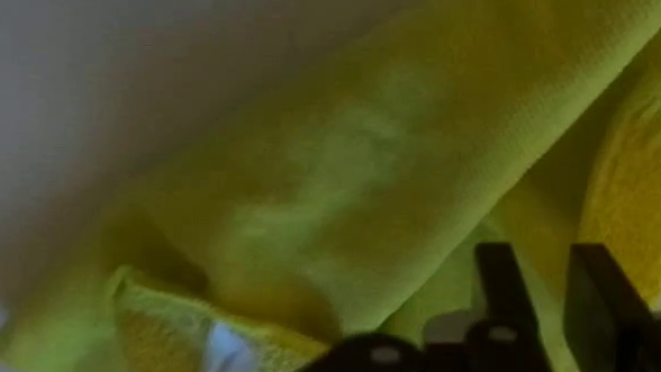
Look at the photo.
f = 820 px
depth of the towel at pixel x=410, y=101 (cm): 23.0
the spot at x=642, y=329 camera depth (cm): 12.6
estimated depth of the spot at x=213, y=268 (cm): 25.6
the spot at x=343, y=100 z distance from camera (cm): 23.6
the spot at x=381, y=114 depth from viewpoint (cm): 23.4
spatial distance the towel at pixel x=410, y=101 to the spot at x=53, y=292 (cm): 14.5
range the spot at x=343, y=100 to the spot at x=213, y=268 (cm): 6.6
